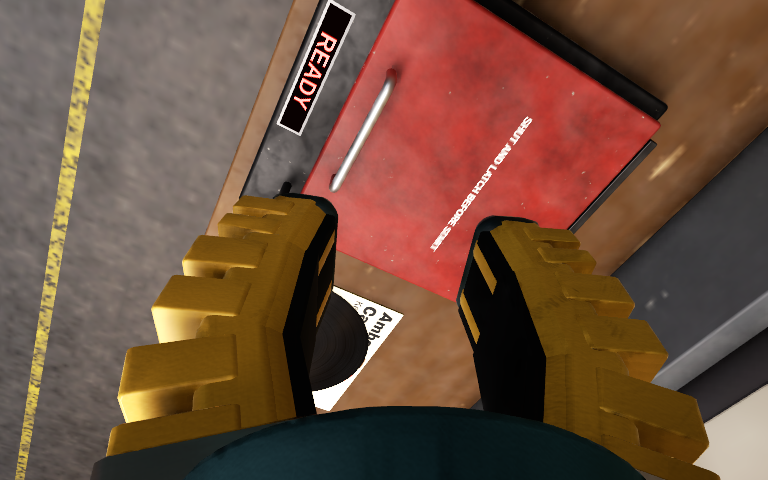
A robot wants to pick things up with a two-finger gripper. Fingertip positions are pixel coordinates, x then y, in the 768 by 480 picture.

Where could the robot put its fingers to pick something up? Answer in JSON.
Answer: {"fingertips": [[348, 123], [375, 137]]}

